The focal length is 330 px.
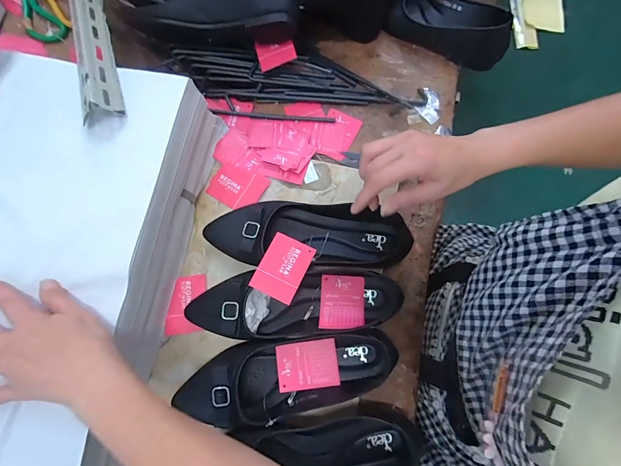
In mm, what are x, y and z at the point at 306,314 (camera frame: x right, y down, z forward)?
(-5, 104, 416)

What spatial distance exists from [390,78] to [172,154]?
35.6 cm

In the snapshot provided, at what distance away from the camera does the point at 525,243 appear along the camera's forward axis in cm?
27.7

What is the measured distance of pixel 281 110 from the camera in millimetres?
506

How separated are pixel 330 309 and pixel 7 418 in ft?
1.126

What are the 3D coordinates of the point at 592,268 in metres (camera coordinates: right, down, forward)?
(0.186, 0.024, 0.216)

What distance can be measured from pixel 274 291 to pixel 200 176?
19.7 cm

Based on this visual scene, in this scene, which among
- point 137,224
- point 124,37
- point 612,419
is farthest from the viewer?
point 124,37

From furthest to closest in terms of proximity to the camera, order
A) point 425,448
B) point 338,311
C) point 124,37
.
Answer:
point 124,37 > point 425,448 > point 338,311

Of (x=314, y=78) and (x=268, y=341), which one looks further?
(x=314, y=78)

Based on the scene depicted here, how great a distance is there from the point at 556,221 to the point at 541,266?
1.49 inches

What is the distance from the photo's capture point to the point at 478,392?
1.005 ft

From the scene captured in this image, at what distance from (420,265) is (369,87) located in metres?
0.285

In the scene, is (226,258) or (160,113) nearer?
(160,113)

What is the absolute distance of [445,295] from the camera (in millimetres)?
439

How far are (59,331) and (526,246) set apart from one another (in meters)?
0.417

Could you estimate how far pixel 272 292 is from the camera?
0.391 meters

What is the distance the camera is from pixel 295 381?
396 millimetres

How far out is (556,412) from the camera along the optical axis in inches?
8.05

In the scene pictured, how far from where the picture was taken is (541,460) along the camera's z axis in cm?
19.6

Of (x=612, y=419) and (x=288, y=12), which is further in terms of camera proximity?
(x=288, y=12)

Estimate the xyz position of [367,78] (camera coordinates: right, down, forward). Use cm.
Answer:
(9.1, -24.6, 52.0)

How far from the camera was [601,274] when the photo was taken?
212 mm
